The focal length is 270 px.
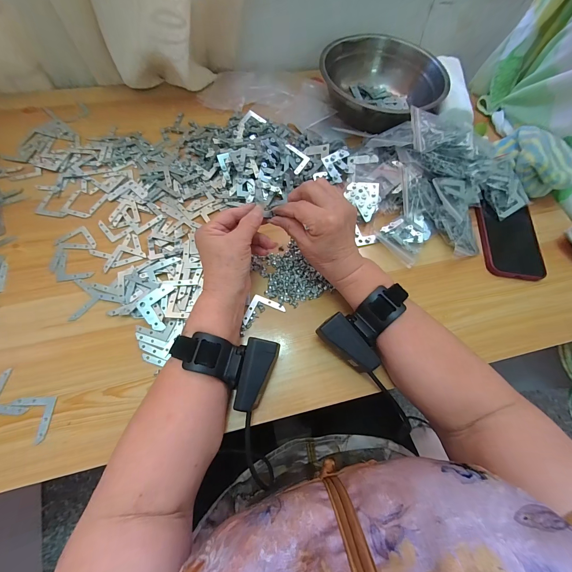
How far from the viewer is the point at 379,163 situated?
419mm

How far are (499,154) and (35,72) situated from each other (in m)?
0.814

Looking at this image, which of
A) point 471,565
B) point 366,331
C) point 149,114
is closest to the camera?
point 471,565

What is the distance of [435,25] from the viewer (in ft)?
1.781

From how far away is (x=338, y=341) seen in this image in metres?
0.291

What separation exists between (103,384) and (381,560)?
0.296 m

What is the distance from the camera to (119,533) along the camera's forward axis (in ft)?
0.617

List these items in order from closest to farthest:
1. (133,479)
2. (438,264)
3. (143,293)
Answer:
(133,479) → (143,293) → (438,264)

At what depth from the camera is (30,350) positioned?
305 millimetres

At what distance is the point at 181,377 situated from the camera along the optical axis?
9.55 inches

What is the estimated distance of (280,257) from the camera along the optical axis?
1.199ft

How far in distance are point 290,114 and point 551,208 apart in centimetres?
46.1

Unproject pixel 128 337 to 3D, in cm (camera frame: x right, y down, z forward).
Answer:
(-18.3, 6.0, 31.5)

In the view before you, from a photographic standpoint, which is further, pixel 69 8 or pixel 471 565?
pixel 69 8

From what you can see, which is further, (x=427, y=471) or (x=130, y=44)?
(x=130, y=44)

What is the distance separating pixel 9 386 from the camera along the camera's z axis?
28.9 centimetres

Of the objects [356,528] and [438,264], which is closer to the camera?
[356,528]

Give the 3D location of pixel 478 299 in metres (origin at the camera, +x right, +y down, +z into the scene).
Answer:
(0.255, 0.018, 0.359)

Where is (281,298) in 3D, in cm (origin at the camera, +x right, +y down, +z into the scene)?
(-0.6, 1.5, 34.0)

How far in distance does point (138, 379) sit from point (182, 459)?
0.380 ft

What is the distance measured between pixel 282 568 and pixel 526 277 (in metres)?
0.434

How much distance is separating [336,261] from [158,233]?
248mm

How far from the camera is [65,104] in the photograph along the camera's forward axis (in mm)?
490
